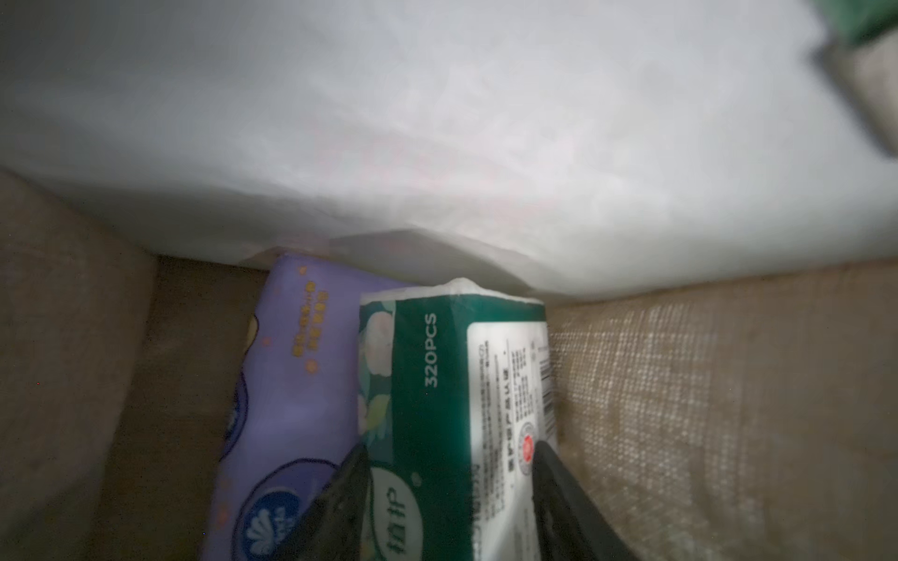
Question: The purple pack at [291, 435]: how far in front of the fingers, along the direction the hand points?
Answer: 11 millimetres.

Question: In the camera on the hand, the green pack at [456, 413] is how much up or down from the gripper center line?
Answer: Up by 19 millimetres.

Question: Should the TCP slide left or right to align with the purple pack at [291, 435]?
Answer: Left.

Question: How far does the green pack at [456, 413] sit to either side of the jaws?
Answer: Right by 2 millimetres.

